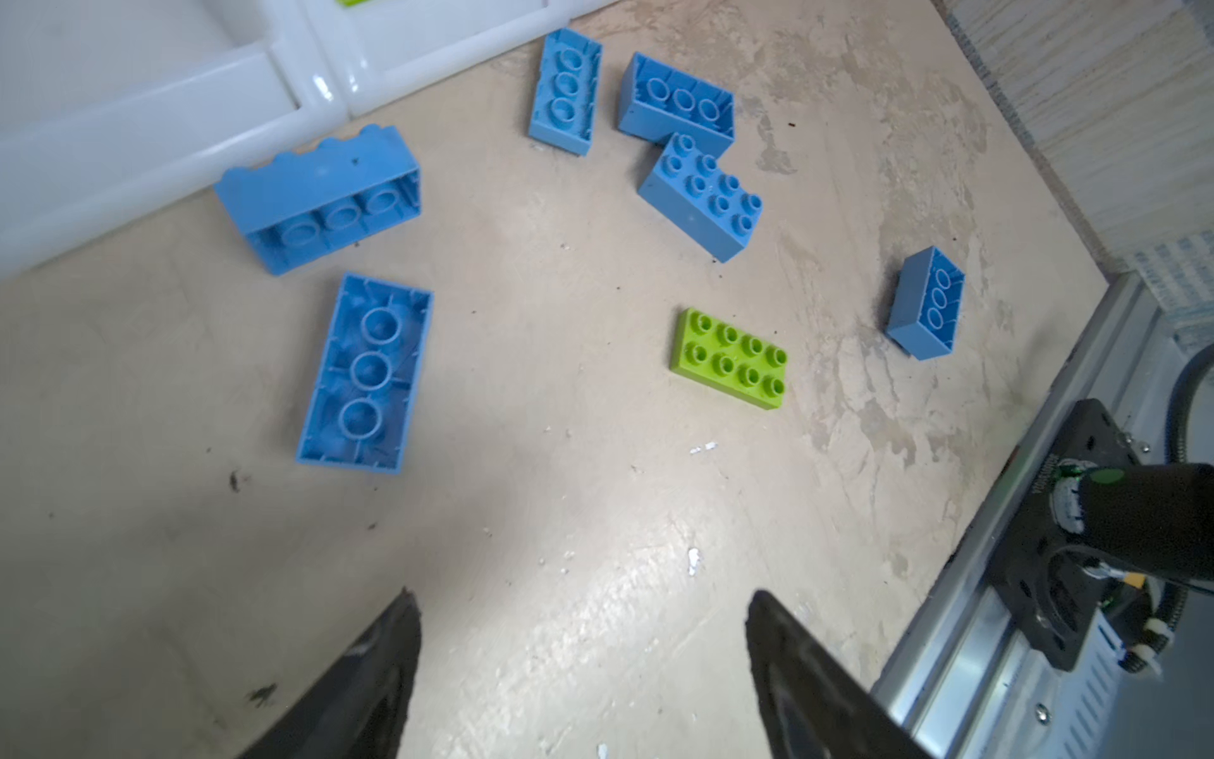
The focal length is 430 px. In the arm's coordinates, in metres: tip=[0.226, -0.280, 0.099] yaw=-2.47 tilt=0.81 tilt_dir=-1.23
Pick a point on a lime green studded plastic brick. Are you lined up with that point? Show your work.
Lime green studded plastic brick: at (723, 357)
Where the gripper would land, going straight down: (511, 562)
Offset right in the picture: about 0.100 m
Offset up in the picture: about 0.087 m
Picture right, in the arm's axes = (cos(yaw), sin(yaw)) = (cos(-2.47), sin(-2.47)) = (-0.783, -0.622)
Picture up, in the arm's axes = (-sin(yaw), cos(yaw)) = (0.622, -0.783)
Move = offset right * picture right + offset up * picture up = 0.100 * (-0.783, -0.622) + 0.087 * (0.622, -0.783) = (-0.024, -0.130) m
Target = tip + move = (0.226, -0.280) + (-0.024, -0.130) = (0.202, -0.410) m
Length of the move = sqrt((-0.024)^2 + (-0.130)^2) = 0.132 m
Lined up (within 0.02 m)? 0.132 >= 0.02, so no
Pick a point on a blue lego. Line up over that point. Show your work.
Blue lego: at (305, 203)
Where the gripper would land, going straight down: (511, 562)
Offset right in the picture: about -0.082 m
Offset up in the picture: about 0.114 m
Picture right, in the arm's axes = (cos(yaw), sin(yaw)) = (cos(-2.47), sin(-2.47)) = (-0.783, -0.622)
Picture up, in the arm's axes = (-sin(yaw), cos(yaw)) = (0.622, -0.783)
Move = offset right * picture right + offset up * picture up = -0.082 * (-0.783, -0.622) + 0.114 * (0.622, -0.783) = (0.135, -0.038) m
Target = tip + move = (0.226, -0.280) + (0.135, -0.038) = (0.361, -0.318) m
Length of the move = sqrt(0.135^2 + (-0.038)^2) = 0.140 m
Lined up before moving (within 0.02 m)? 0.140 >= 0.02, so no
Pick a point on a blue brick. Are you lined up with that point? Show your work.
Blue brick: at (697, 196)
Where the gripper would land, going straight down: (511, 562)
Offset right in the picture: about 0.087 m
Offset up in the picture: about 0.166 m
Picture right, in the arm's axes = (cos(yaw), sin(yaw)) = (cos(-2.47), sin(-2.47)) = (-0.783, -0.622)
Picture up, in the arm's axes = (-sin(yaw), cos(yaw)) = (0.622, -0.783)
Move = offset right * picture right + offset up * picture up = 0.087 * (-0.783, -0.622) + 0.166 * (0.622, -0.783) = (0.035, -0.184) m
Target = tip + move = (0.226, -0.280) + (0.035, -0.184) = (0.261, -0.464) m
Length of the move = sqrt(0.035^2 + (-0.184)^2) = 0.187 m
Lined up (within 0.02 m)? 0.187 >= 0.02, so no
